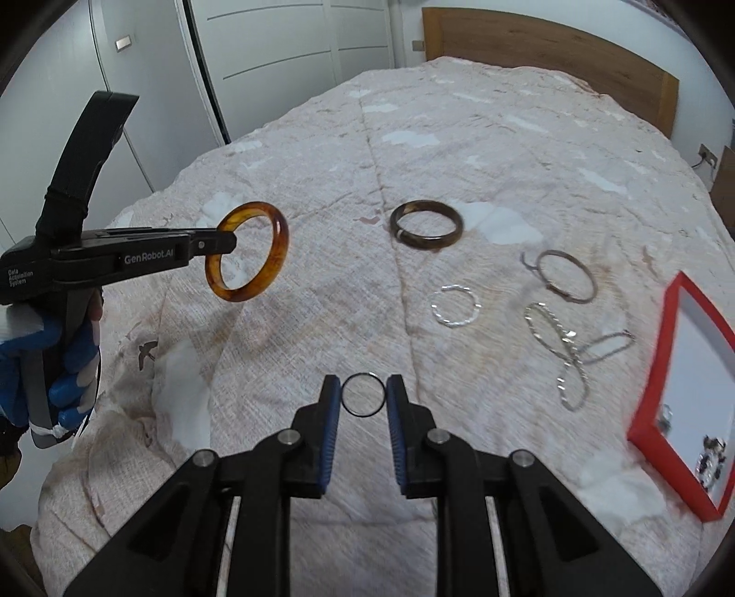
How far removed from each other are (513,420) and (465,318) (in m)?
0.087

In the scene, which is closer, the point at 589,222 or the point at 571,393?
the point at 571,393

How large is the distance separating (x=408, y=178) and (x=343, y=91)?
2.518 ft

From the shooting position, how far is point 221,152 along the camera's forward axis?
530mm

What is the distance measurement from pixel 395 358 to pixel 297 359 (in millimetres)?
77

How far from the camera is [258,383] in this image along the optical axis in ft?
0.678

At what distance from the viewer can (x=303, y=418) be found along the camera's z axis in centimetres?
9.0

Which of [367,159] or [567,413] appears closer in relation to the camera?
[567,413]

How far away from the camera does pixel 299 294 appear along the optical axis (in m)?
0.249

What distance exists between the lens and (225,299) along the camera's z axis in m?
0.184

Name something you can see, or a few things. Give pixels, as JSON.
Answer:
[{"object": "red tray", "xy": [664, 358]}, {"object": "twisted silver hoop", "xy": [454, 323]}, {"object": "small thin ring", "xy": [362, 376]}, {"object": "blue glove", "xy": [69, 362]}, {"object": "thin metal bangle", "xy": [592, 289]}, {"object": "dark bangle", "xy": [426, 243]}]

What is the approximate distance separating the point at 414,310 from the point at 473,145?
354mm

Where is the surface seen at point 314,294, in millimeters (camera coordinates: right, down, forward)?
(-43, -13, 246)

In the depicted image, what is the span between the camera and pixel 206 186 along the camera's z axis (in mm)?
416

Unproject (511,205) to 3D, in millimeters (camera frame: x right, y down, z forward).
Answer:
(175, -123, 283)

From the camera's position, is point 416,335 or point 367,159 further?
point 367,159

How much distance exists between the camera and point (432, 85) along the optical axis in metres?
0.734

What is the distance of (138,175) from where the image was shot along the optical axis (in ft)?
3.290
